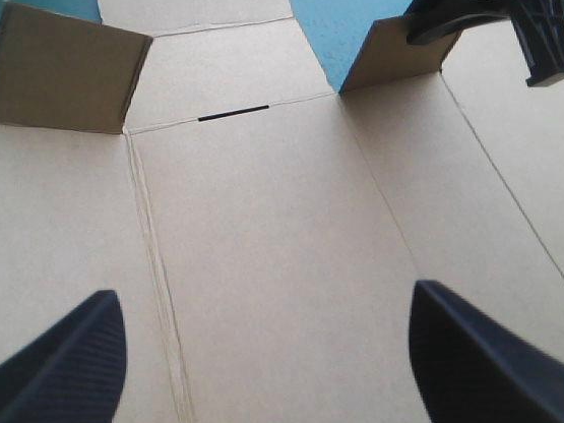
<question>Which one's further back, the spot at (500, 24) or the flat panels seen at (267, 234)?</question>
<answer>spot at (500, 24)</answer>
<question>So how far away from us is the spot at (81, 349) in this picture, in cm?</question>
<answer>9.4</answer>
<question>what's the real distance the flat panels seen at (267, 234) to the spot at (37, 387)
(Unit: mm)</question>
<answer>277</answer>
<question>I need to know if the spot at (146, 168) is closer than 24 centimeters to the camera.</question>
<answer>No</answer>
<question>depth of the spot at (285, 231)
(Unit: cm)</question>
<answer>35.6</answer>
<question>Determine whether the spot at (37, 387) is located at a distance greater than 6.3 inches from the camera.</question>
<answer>No</answer>
